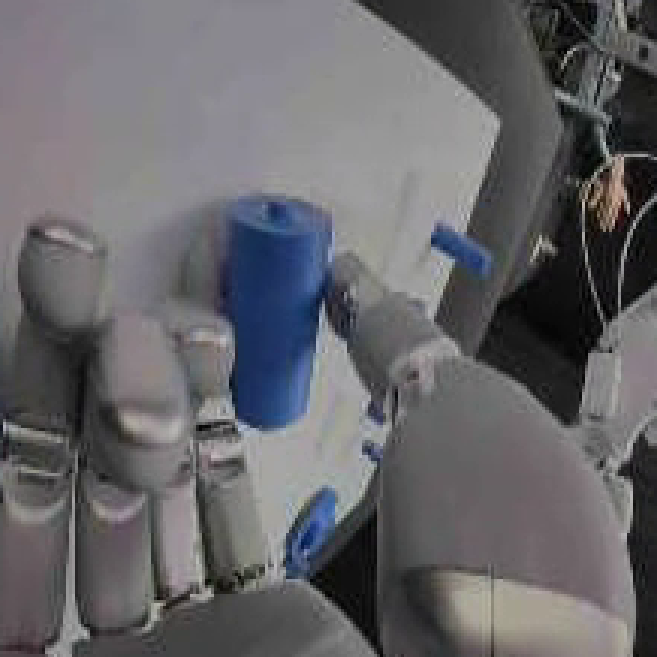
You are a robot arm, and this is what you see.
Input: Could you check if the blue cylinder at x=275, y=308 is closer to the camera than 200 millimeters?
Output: Yes.
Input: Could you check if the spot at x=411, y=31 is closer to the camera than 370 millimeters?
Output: Yes.
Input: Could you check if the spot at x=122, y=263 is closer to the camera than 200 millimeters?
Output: Yes.
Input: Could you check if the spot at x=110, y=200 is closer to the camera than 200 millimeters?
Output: Yes.
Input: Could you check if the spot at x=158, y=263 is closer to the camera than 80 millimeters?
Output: No.
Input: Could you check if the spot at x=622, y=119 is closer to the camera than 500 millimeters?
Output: No.
